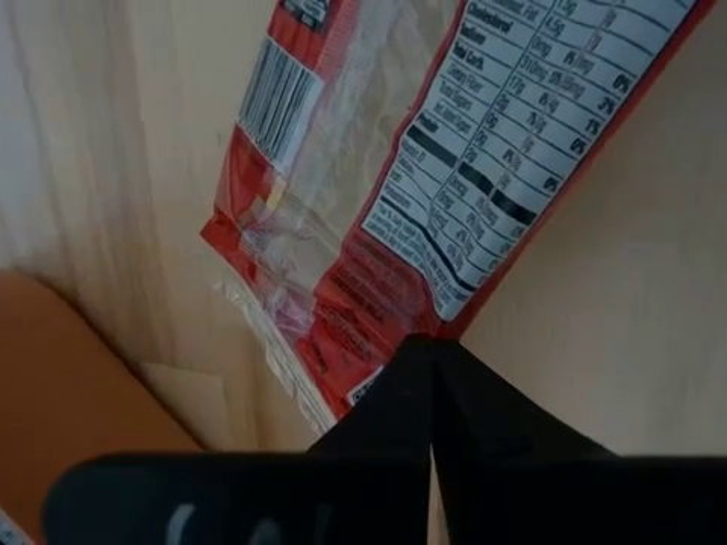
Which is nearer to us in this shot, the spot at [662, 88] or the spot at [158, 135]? spot at [662, 88]
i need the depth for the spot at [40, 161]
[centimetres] 19
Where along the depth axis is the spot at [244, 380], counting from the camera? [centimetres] 19
